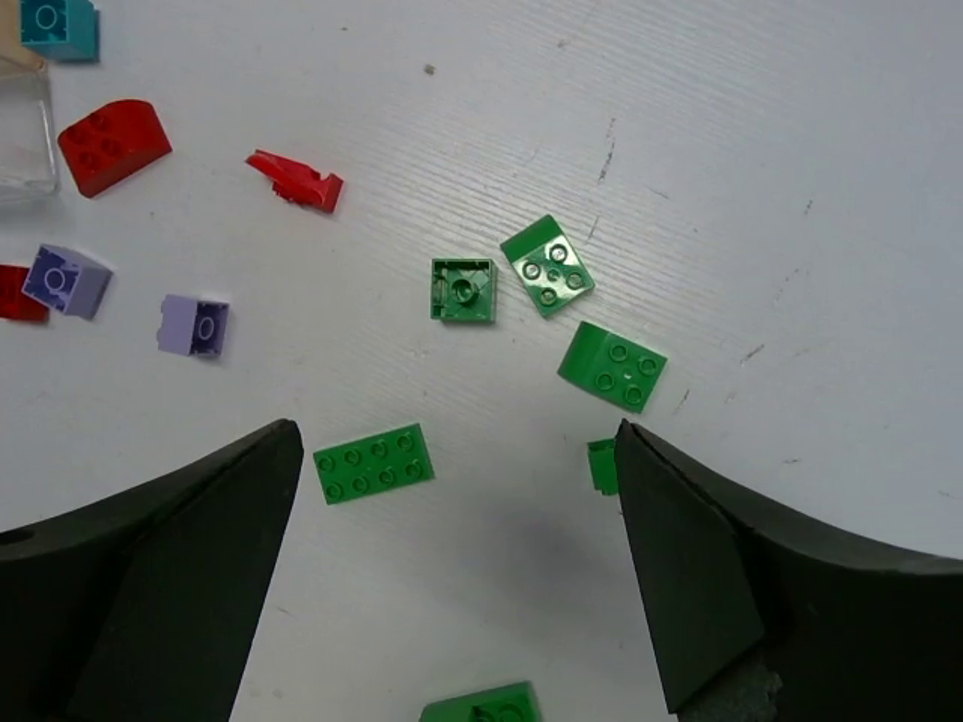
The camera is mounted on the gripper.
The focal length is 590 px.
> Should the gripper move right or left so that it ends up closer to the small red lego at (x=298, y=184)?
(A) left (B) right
(A) left
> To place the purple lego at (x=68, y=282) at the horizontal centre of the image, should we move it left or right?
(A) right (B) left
(A) right
